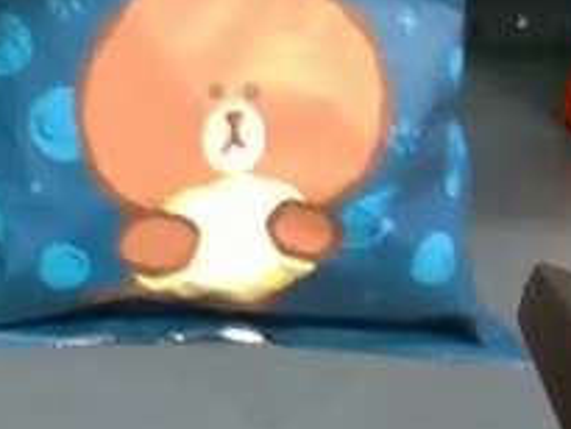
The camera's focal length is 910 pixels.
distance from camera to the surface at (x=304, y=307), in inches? About 11.1 in from the camera.
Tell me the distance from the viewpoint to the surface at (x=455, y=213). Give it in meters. 0.284 m.
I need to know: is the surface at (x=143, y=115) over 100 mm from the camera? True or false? True.
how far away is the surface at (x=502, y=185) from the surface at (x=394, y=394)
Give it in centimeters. About 14.4 cm.
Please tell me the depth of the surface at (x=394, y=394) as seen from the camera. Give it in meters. Somewhere near 0.288 m.
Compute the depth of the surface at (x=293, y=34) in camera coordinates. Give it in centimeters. Roughly 25.3 cm from the viewpoint.
